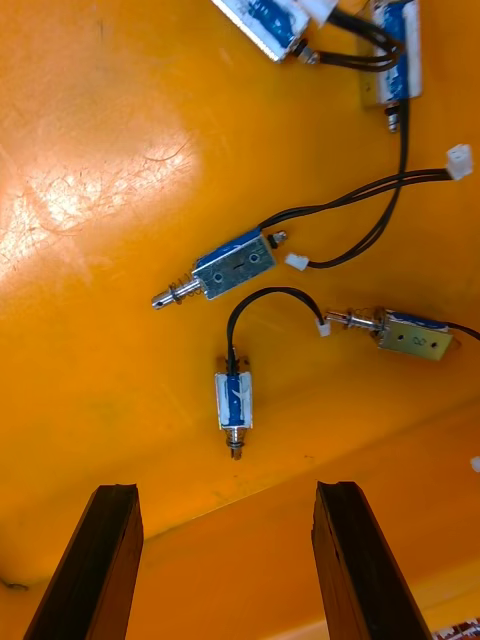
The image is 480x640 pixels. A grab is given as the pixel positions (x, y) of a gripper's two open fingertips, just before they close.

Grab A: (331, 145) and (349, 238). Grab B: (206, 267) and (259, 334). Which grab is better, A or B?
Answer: A

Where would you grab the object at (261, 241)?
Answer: [[248, 193], [293, 275]]

